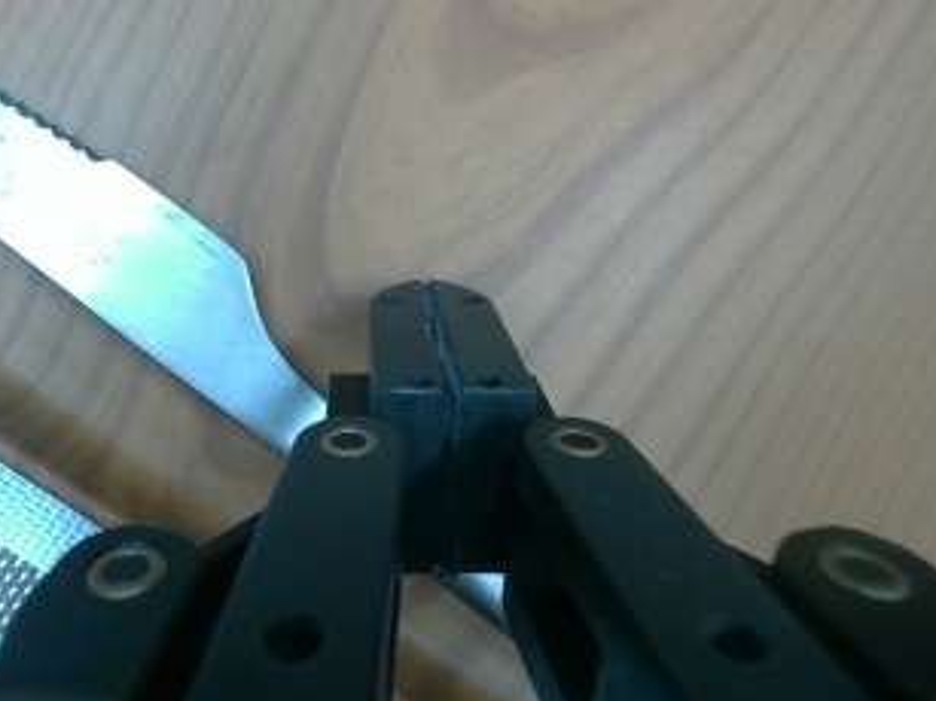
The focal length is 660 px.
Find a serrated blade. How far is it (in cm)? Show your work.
Location: (114, 242)
Edges: (3, 241), (72, 148)
Size in the image = sqrt((72 - 3)**2 + (241 - 148)**2) = 116 px
Actual size ~ 1.8 cm
Distance = focal length * actual size / size in the image = 660 * 1.8 / 116 = 10.2 cm
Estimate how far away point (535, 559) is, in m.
0.076
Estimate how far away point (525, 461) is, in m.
0.073
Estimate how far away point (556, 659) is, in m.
0.069
